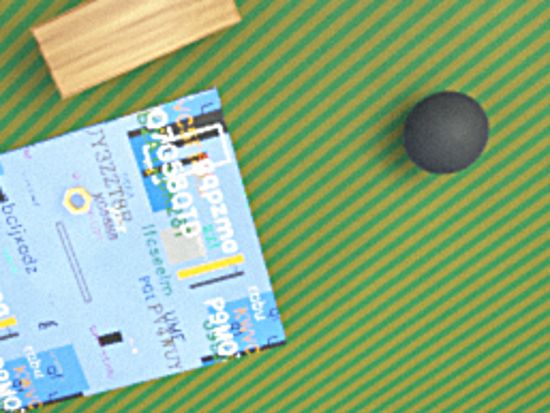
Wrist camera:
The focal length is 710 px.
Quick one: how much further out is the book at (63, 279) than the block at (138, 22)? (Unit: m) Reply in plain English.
Relative to the block at (138, 22), the book at (63, 279) is further back by 0.060 m.

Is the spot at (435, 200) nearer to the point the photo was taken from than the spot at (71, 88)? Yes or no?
no

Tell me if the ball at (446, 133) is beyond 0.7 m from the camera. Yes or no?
no

